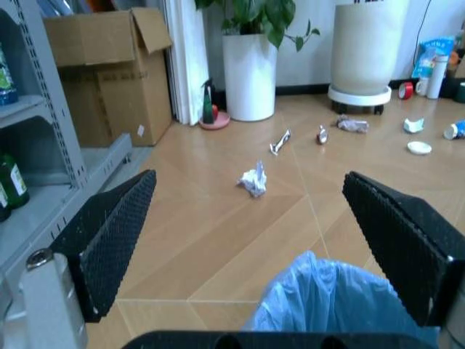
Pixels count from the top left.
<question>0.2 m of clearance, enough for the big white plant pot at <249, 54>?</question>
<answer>Nope.</answer>
